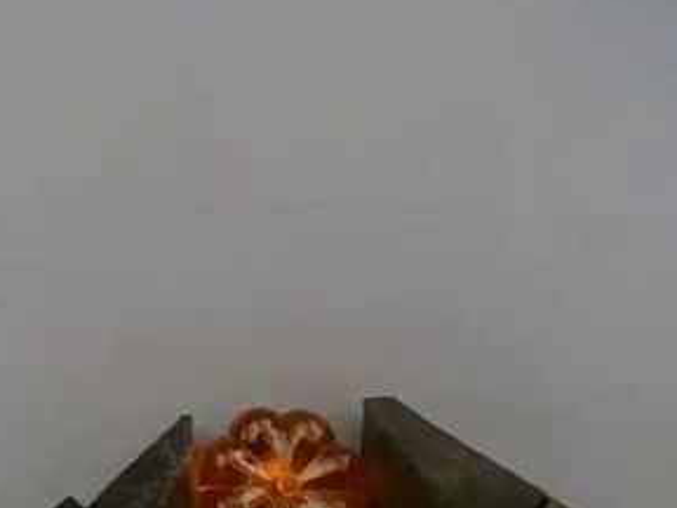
**Find the depth of the surface at [104, 5]. In inches, please. Roughly is fine.**
Roughly 5 inches.

**depth of the surface at [607, 356]
In inches, please. Roughly is fine.**
Roughly 5 inches.

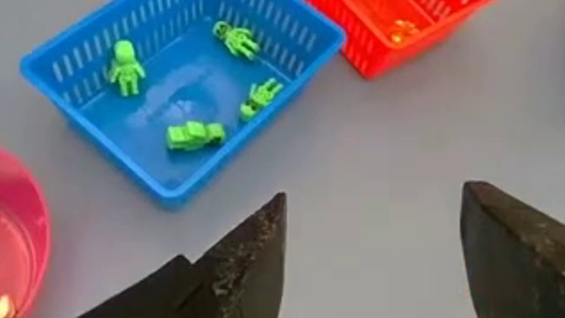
**Find the depth of the surface at [528, 174]. In inches, please. Roughly is fine.**
Roughly 16 inches.

**depth of the surface at [66, 279]
In inches, please. Roughly is fine.**
Roughly 12 inches.

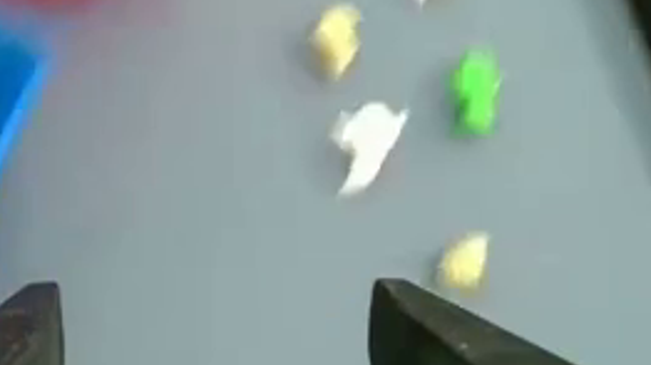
**Find the depth of the surface at [490, 122]. In inches, please. Roughly is fine.**
Roughly 14 inches.

**depth of the surface at [351, 237]
In inches, please. Roughly is fine.**
Roughly 13 inches.

